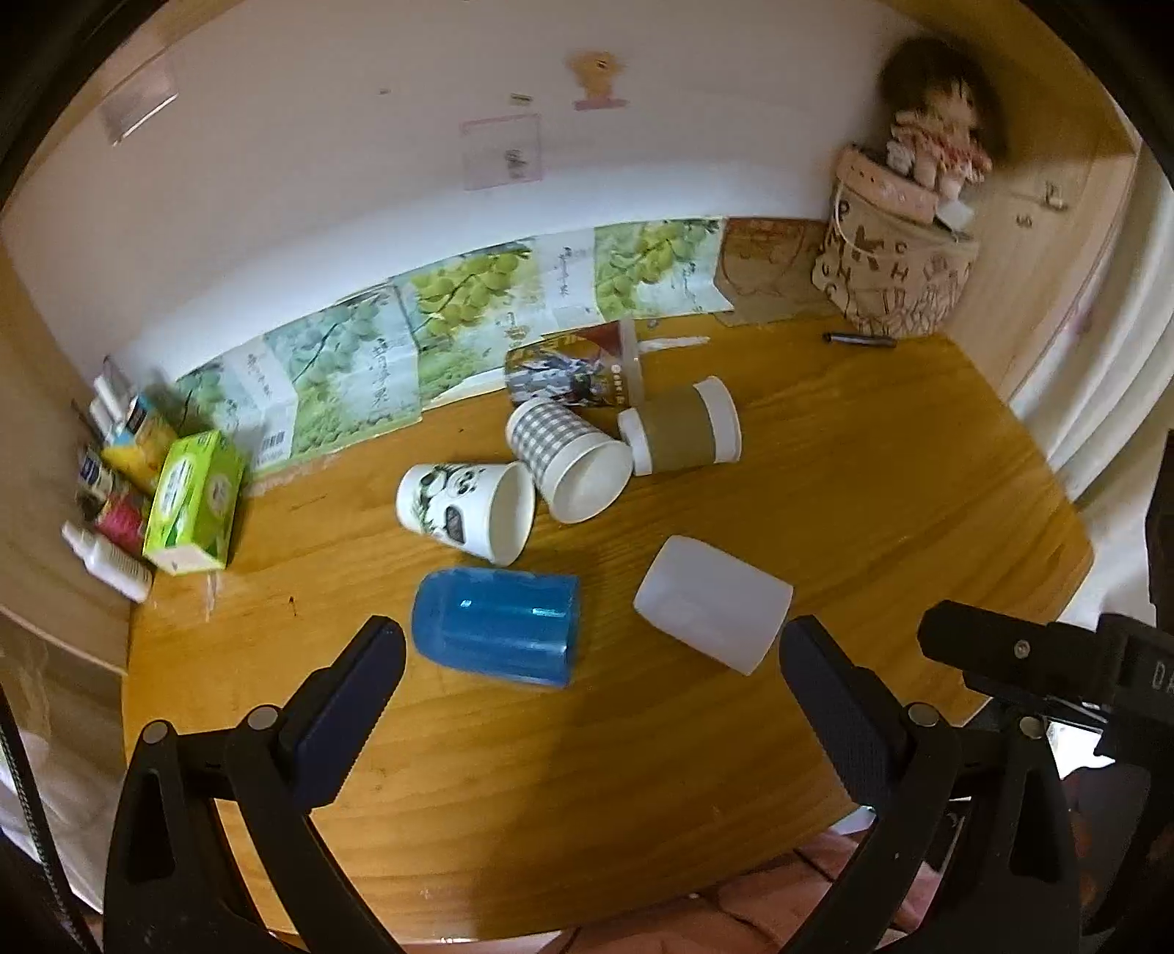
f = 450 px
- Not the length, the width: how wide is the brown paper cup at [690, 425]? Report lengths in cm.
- ~5.9 centimetres
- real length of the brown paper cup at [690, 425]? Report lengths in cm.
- ~8.3 centimetres
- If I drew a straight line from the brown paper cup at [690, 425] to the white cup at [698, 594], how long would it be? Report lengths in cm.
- ~12.6 centimetres
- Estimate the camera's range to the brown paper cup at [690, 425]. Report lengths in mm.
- ~320 millimetres
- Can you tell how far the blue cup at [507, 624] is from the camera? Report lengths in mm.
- ~248 millimetres
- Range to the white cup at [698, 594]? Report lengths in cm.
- ~25.8 centimetres
